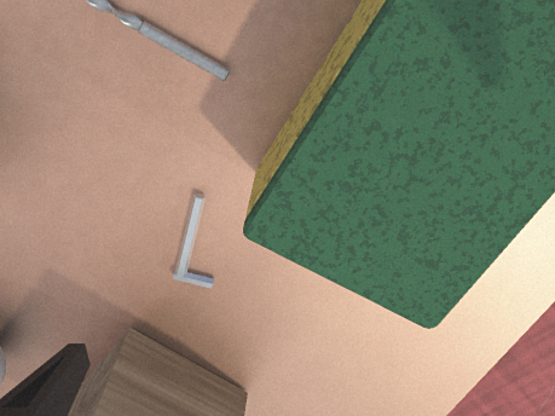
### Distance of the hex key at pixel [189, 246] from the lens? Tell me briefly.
0.223 m, roughly.

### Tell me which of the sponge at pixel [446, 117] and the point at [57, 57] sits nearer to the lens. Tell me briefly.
The sponge at pixel [446, 117].

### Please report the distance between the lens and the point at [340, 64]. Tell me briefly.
It's 0.164 m away.

